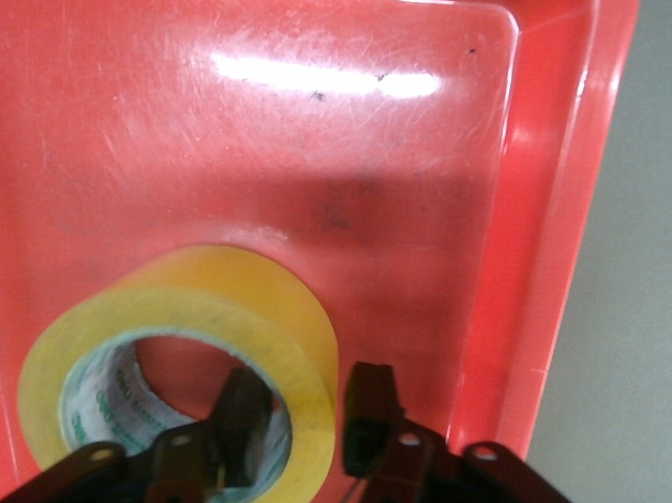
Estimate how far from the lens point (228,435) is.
About 0.112 m.

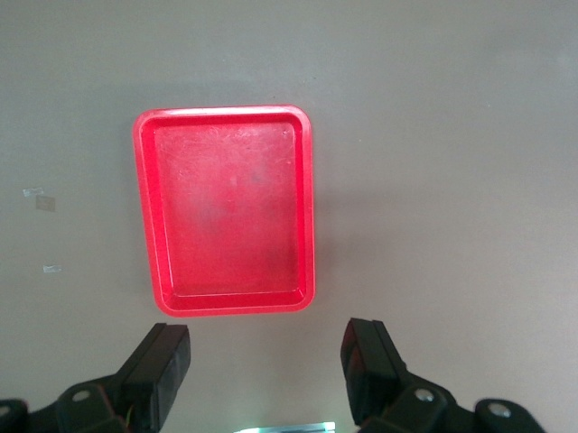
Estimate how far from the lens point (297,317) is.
About 0.620 m.

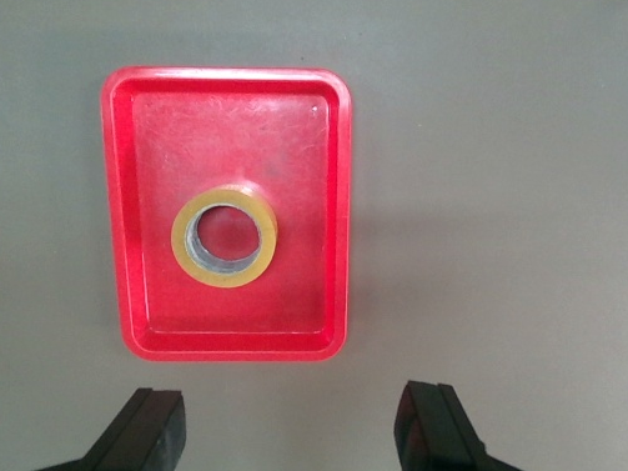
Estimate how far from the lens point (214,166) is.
About 0.555 m.

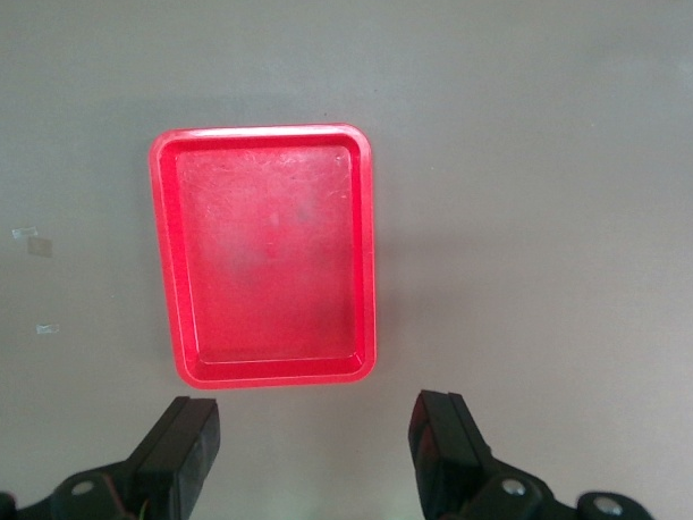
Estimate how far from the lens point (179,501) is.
About 0.150 m.

